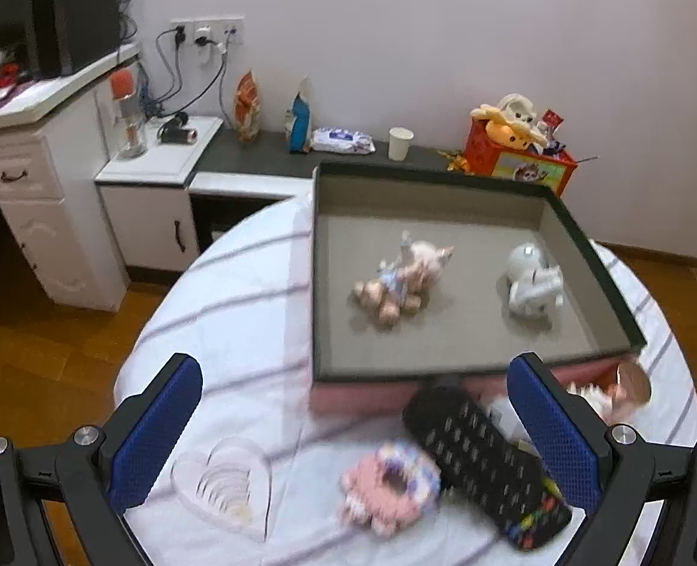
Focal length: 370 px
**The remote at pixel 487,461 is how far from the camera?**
Estimated at 19.6 cm.

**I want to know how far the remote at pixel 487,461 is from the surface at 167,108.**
I get 131.7 cm.

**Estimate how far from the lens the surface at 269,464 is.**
Approximately 21.6 cm.

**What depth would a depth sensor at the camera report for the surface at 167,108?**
It's about 106.1 cm away.

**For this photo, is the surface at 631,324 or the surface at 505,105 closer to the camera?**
That's the surface at 631,324.

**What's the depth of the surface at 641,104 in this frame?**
Somewhere near 99.9 cm.

